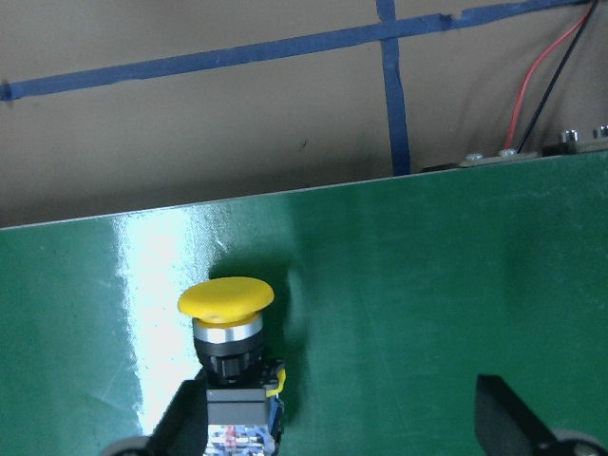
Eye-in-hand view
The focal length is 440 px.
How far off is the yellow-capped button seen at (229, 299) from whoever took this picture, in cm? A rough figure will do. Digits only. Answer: 18
